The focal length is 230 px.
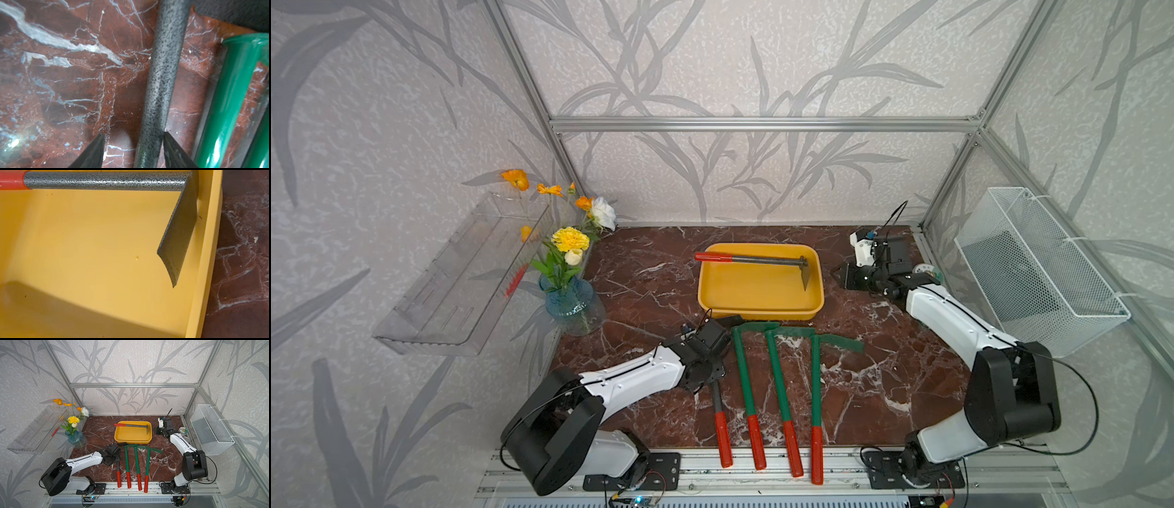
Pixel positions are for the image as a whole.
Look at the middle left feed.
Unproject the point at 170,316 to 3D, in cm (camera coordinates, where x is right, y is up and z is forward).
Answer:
(4.2, -6.3, 26.4)

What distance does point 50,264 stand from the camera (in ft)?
1.26

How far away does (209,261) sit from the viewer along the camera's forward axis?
18.1cm

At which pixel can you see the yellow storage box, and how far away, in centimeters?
(67, 247), 37.1 centimeters

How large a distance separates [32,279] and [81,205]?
0.13 m

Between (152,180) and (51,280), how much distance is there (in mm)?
210

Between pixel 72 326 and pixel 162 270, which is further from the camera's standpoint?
pixel 72 326

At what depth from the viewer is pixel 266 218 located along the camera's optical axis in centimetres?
22.6

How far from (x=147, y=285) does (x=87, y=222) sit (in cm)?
13.6

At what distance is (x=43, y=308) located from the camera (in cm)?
37.1

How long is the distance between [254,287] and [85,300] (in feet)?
0.70

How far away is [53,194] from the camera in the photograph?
0.41m

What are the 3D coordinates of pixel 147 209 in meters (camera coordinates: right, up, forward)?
(0.019, 0.055, 0.306)

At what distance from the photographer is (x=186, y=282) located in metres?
0.26

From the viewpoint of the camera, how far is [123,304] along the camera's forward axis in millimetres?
300

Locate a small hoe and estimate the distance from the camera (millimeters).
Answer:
[104, 180], 288 millimeters

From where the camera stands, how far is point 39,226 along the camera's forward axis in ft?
1.36

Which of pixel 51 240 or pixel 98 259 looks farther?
pixel 51 240

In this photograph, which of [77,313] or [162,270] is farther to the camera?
[77,313]
